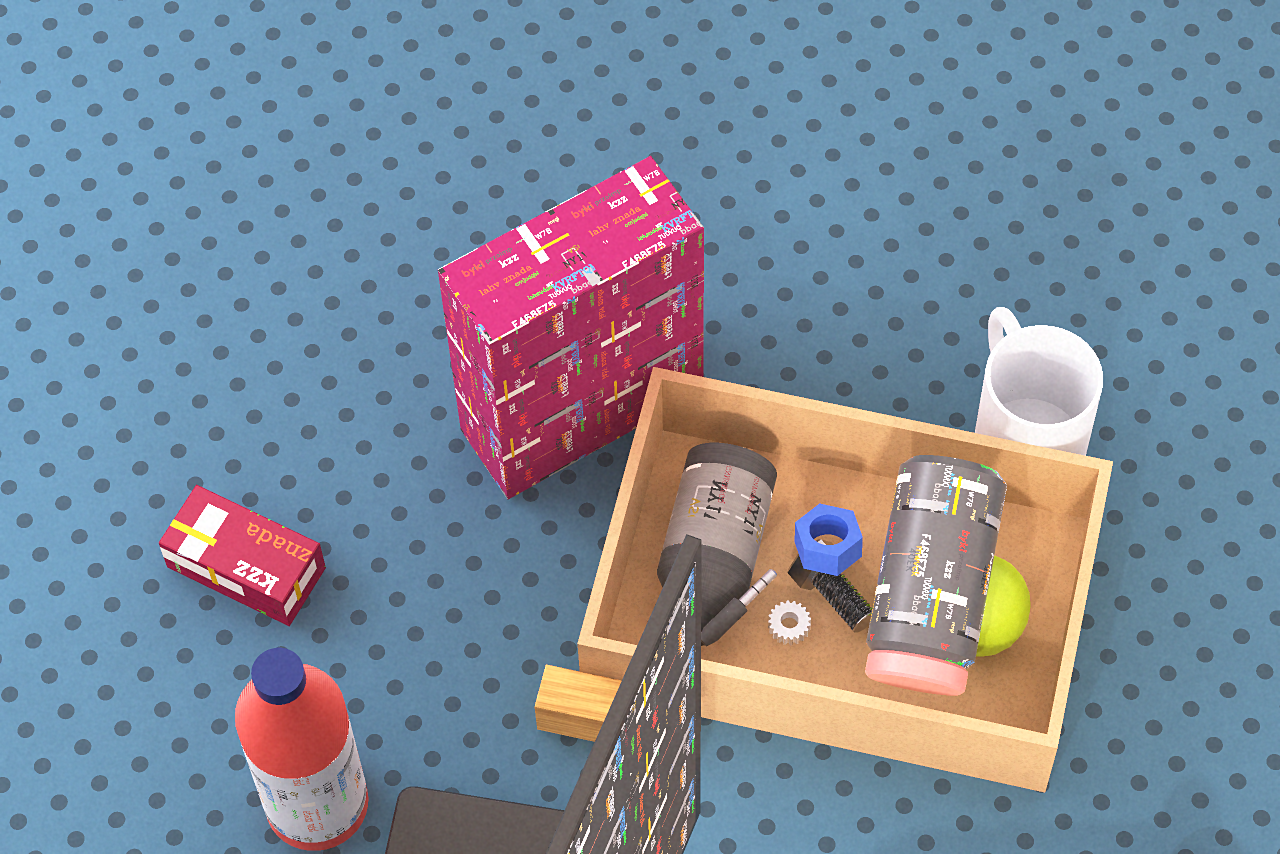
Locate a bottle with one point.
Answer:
[301,752]

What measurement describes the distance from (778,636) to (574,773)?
0.157 metres

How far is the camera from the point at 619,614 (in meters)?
2.024

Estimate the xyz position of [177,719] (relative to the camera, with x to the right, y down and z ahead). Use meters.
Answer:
(-0.295, 0.186, 1.998)

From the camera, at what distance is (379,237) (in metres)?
2.161

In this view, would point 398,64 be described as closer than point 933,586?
No

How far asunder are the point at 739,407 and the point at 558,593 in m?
0.168

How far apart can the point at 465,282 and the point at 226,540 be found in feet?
0.834

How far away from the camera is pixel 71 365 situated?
2118 millimetres

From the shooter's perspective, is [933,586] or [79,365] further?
[79,365]

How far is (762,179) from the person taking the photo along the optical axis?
217.7 cm

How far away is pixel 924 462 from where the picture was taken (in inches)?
75.39

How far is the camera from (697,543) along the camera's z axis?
5.039 feet

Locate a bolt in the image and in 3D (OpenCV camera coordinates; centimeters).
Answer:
(834, 593), at (12.4, 10.6, 200.3)

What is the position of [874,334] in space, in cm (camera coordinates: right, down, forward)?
(15.8, -6.3, 211.9)

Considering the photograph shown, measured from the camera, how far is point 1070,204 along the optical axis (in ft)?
7.100

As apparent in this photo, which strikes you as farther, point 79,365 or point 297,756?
point 79,365

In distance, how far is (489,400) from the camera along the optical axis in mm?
1958

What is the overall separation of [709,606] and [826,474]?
5.69 inches
